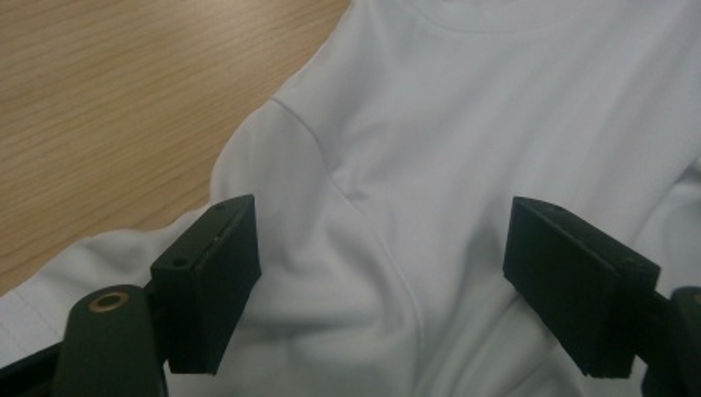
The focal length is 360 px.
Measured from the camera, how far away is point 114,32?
14.4 centimetres

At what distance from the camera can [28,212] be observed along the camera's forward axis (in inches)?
4.41

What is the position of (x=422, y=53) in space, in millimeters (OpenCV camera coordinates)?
(26, -52, 128)

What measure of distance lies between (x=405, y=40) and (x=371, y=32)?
0.013 metres

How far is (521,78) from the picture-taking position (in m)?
0.123

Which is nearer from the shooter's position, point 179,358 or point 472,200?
point 179,358

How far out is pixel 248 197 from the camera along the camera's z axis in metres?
0.090

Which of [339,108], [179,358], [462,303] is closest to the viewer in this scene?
[179,358]

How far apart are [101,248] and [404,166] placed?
8.8 centimetres

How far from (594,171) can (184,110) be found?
0.135m

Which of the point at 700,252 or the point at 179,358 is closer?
the point at 179,358

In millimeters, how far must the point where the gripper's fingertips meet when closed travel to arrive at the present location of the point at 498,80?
63

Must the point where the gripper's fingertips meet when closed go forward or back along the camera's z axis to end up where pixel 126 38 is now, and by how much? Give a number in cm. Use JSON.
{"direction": "forward", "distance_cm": 2.9}

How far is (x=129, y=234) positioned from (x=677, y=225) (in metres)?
0.157

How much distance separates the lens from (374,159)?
10.4 centimetres

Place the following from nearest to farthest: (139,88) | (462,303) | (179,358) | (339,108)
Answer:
(179,358), (462,303), (339,108), (139,88)

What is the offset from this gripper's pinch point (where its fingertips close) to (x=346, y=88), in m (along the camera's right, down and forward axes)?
(-0.011, -0.043, 0.003)

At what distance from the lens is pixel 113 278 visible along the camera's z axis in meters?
0.091

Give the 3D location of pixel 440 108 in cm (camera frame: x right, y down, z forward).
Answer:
(2.9, -2.9, 11.4)

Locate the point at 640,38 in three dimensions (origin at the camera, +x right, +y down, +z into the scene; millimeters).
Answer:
(111, -61, 136)

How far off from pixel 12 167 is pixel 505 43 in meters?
0.176

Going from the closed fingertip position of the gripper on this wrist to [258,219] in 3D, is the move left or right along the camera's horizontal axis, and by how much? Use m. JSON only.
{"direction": "left", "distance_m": 0.034}

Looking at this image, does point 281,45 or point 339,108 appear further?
point 281,45

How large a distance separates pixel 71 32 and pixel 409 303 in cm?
16.7

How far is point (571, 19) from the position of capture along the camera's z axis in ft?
0.461

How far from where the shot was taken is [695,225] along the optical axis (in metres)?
0.099

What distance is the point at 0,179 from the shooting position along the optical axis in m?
0.117
